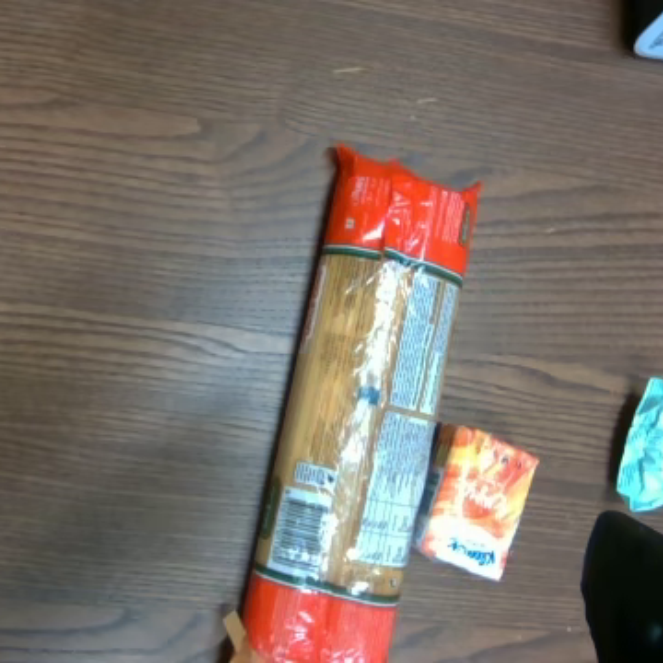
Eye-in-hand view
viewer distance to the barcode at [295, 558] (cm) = 32
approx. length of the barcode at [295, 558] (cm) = 4
